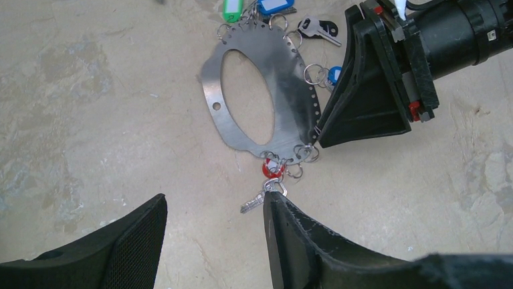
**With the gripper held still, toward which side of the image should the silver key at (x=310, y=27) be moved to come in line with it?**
left

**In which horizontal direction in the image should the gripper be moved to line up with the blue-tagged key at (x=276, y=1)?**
right

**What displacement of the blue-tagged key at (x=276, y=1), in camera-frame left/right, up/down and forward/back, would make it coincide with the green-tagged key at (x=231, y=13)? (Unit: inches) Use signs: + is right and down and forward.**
-2.1, 0.6, 0.0

